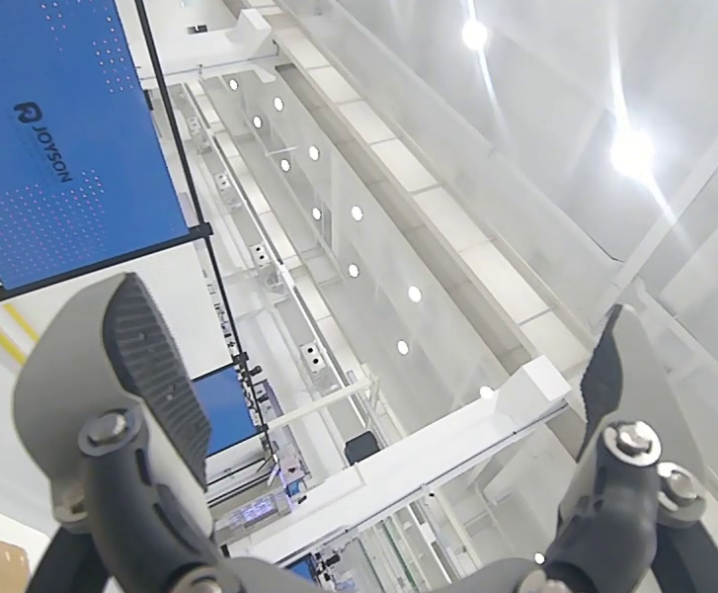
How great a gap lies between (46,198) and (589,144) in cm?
568.5

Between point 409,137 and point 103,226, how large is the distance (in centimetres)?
668.0

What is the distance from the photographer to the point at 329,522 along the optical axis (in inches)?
221.95

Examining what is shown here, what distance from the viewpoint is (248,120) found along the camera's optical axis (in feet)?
33.803

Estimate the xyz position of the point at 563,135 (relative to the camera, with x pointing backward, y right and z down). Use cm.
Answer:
(-588.5, 262.8, -207.2)

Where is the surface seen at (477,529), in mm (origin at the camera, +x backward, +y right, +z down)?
(-7627, 1935, 3810)

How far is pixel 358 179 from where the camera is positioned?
27.060 ft

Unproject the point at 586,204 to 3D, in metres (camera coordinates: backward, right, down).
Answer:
(-6.062, 3.004, -1.226)

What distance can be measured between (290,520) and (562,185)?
5496 millimetres

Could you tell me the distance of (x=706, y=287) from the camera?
4.991m

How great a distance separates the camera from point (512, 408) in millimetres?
6372

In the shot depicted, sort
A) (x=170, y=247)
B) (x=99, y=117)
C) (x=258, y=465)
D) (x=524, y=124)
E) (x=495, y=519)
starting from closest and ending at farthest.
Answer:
1. (x=99, y=117)
2. (x=170, y=247)
3. (x=258, y=465)
4. (x=524, y=124)
5. (x=495, y=519)

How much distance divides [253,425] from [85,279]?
2302 mm

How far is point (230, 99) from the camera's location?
10508mm

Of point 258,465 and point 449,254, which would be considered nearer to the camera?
point 258,465

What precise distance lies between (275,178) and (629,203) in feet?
22.260

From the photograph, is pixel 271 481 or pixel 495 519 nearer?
pixel 271 481

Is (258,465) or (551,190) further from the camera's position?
(551,190)

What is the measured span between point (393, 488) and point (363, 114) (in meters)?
6.204

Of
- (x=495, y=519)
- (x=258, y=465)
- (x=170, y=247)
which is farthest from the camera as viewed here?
(x=495, y=519)

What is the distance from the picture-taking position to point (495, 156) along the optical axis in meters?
6.755

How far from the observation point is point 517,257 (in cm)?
726.6

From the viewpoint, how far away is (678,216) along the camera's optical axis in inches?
196.97
